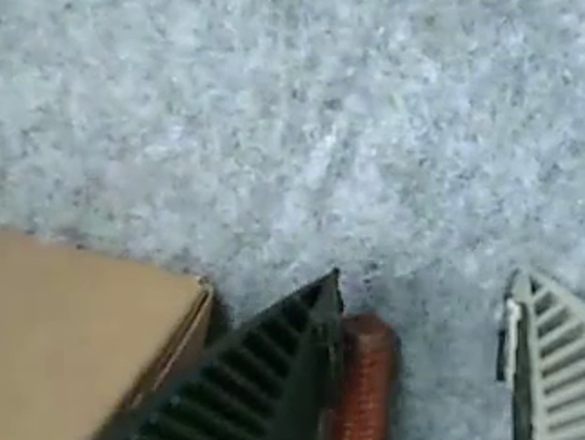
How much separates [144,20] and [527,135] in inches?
2.20

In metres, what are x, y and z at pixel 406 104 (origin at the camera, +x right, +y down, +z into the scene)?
(0.016, -0.016, 0.112)

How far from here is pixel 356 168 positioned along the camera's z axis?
11.8cm

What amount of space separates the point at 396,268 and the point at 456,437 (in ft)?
0.101

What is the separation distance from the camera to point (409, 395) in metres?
0.132

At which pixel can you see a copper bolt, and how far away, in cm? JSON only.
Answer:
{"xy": [360, 422], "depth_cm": 13.1}

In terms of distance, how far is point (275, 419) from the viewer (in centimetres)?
10.1

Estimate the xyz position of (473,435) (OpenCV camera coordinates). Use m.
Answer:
(0.029, 0.035, 0.132)

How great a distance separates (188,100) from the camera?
0.120 meters

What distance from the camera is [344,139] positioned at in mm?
116

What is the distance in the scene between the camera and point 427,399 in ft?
0.430

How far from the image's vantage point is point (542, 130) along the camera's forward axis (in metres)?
0.111

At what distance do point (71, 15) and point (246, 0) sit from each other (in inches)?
1.00

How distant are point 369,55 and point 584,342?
4.8 cm

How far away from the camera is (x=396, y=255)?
0.404ft
